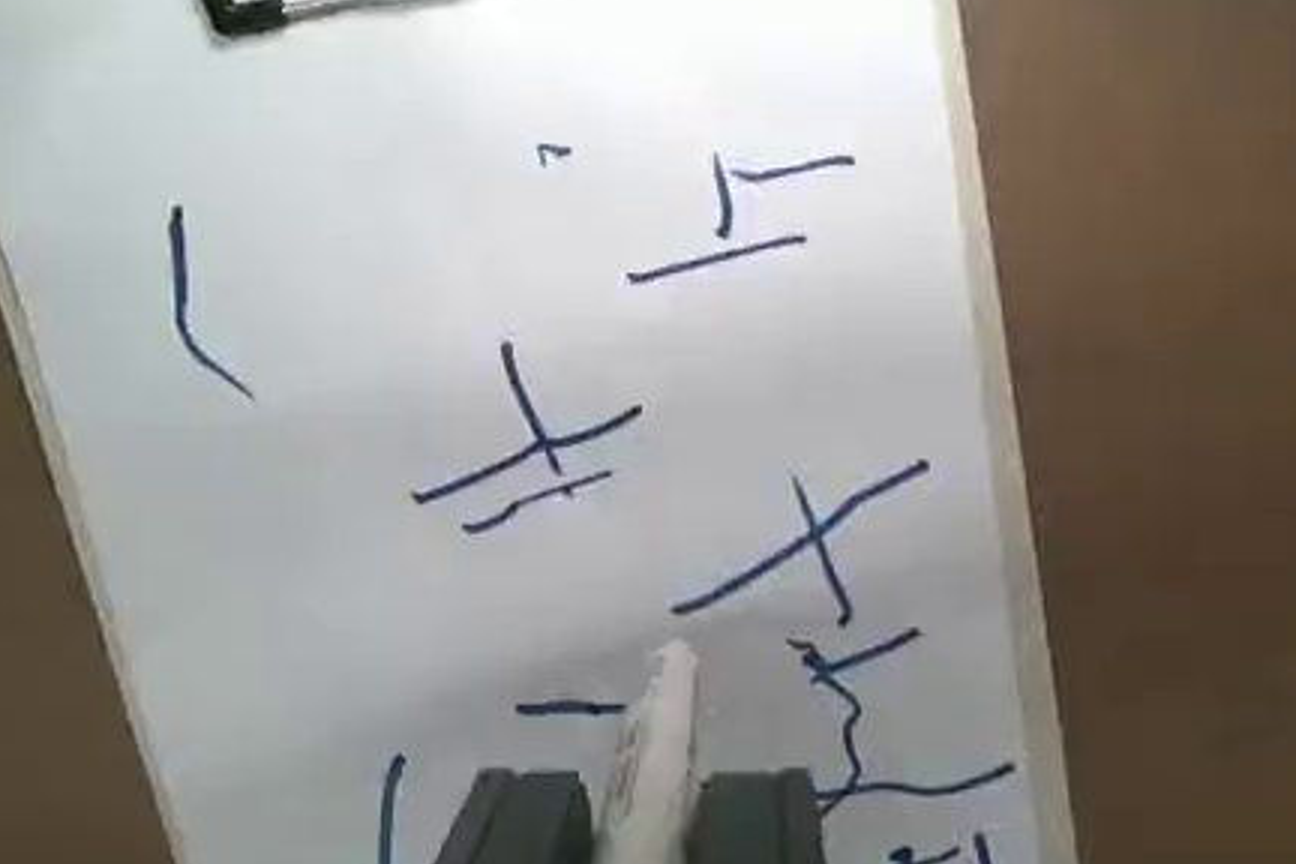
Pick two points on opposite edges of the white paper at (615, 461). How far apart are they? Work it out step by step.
True size ≈ 21.4 cm
Edges: (81, 545), (982, 404)
Apparent size = √((982 - 81)² + (545 - 404)²) = 912 px
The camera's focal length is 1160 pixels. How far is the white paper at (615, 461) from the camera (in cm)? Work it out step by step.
Distance from the camera = focal length × true size / apparent size = 1160 × 21.4 / 912 = 27.2 cm
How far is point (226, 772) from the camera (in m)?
0.284
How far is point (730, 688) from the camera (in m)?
0.283
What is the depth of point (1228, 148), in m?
0.263
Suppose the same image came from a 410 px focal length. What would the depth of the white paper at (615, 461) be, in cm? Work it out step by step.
Distance from the camera = focal length × true size / apparent size = 410 × 21.4 / 912 = 9.6 cm
